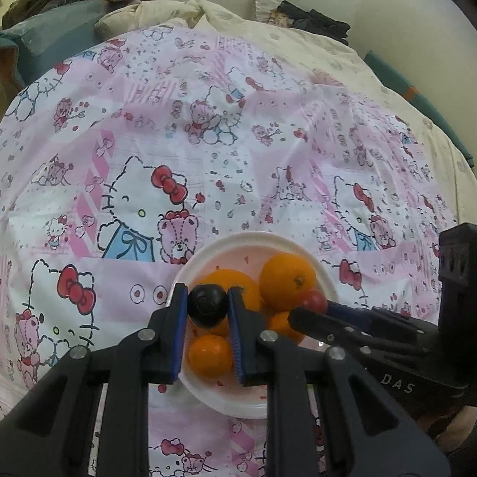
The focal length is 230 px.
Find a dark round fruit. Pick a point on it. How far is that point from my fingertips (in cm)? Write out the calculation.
Where the fingertips would meet: pixel (205, 294), depth ≈ 13.1 cm
Dark round fruit: pixel (207, 306), depth ≈ 11.0 cm
Forward = object depth − fingertip depth = 11.0 − 13.1 = -2.1 cm
Right of the fingertips ≈ 0.1 cm
Down from the fingertips ≈ 0.1 cm
Straight-line distance = √(forward² + right² + down²) = √((-2.1)² + 0.1² + 0.1²) = 2.1 cm
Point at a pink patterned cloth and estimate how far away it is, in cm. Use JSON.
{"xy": [167, 165], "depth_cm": 27.3}
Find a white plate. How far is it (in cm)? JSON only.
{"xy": [241, 240], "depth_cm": 24.1}
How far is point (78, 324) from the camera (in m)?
0.170
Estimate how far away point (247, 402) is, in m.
0.170
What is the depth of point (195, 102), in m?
0.295
